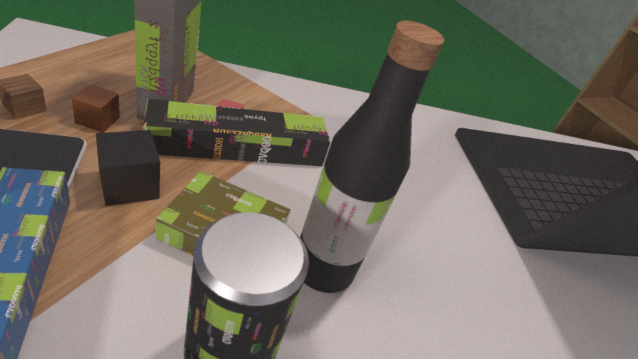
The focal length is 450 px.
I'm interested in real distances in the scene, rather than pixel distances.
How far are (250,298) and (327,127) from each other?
378 mm

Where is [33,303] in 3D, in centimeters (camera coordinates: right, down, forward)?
(-20.3, 8.8, 32.0)

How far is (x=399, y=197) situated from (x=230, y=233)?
0.968ft

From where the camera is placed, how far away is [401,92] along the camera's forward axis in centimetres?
28.2

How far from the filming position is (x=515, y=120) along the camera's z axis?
2156 millimetres

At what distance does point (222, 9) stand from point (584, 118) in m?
1.698

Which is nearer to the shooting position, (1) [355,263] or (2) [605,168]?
(1) [355,263]

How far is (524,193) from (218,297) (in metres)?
0.454

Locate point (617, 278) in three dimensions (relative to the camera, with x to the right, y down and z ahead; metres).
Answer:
(0.336, 0.112, 0.508)

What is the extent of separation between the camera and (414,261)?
45.2 centimetres

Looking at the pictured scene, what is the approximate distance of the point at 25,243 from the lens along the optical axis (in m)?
0.319

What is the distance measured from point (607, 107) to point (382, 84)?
1.320m

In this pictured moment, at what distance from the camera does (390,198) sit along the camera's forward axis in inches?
13.08

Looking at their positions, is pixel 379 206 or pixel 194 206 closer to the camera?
pixel 379 206

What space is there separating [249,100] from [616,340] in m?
0.485

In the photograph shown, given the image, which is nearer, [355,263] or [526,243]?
[355,263]

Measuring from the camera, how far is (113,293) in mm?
348

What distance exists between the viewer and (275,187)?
0.481 metres

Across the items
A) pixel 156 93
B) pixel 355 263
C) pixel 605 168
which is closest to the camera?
pixel 355 263

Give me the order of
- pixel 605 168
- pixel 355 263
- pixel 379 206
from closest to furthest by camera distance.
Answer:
1. pixel 379 206
2. pixel 355 263
3. pixel 605 168

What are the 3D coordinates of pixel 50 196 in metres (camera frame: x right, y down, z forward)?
(-0.210, 0.013, 0.354)

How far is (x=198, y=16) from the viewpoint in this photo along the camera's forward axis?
507mm

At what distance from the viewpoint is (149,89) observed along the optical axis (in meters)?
0.482
